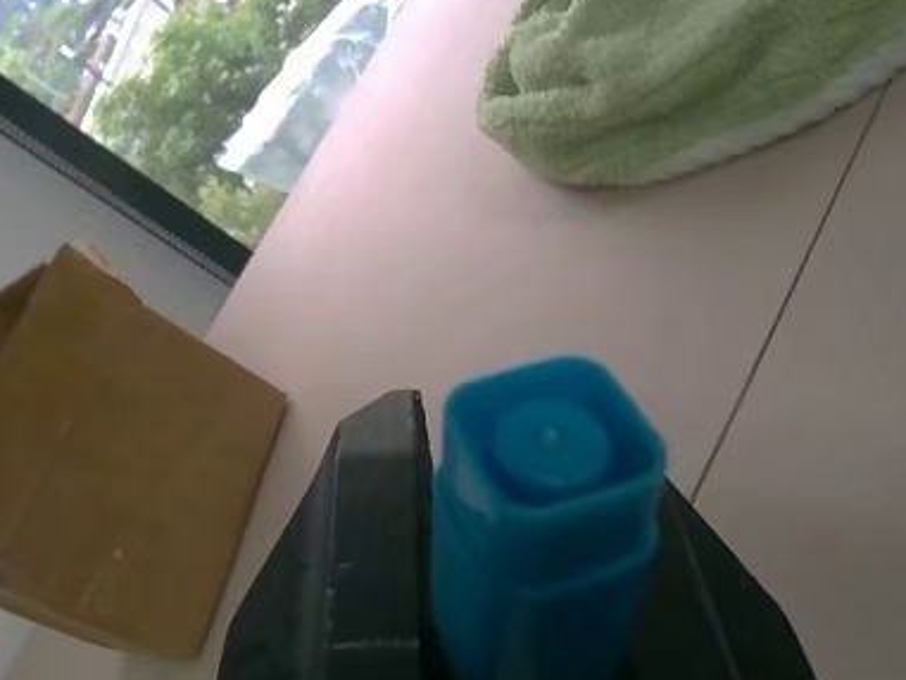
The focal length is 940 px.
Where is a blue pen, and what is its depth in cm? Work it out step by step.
Location: (543, 512)
Endpoints: (432, 599), (639, 606)
Span in pixels = √((639 - 432)² + (606 - 599)²) = 207 px
True span ≈ 1.3 cm
Distance = focal length · true span / span in pixels = 940 · 1.3 / 207 = 5.9 cm
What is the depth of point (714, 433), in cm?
23.7
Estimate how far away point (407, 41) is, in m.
0.65
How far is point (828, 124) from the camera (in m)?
0.26
